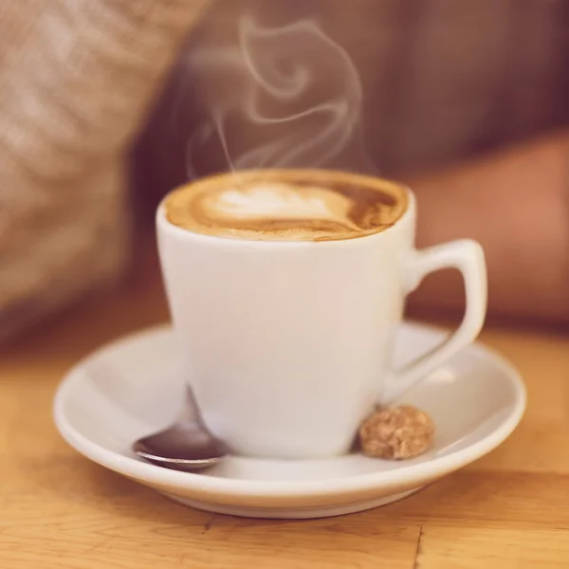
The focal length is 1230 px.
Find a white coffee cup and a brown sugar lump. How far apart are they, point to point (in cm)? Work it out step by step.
White coffee cup: at (302, 330), depth ≈ 37.2 cm
Brown sugar lump: at (396, 432), depth ≈ 38.0 cm
Gap in the image plane ≈ 4.3 cm
Depth gap = 38.0 − 37.2 = 0.8 cm
Distance = √(gap in the image plane² + depth gap²) = √(4.3² + 0.8²) = 4.4 cm
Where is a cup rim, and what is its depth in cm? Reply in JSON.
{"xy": [283, 244], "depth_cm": 36.4}
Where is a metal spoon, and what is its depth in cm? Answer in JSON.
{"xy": [182, 443], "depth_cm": 38.9}
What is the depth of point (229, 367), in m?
0.383
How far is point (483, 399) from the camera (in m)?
0.408
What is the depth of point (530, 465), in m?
0.389
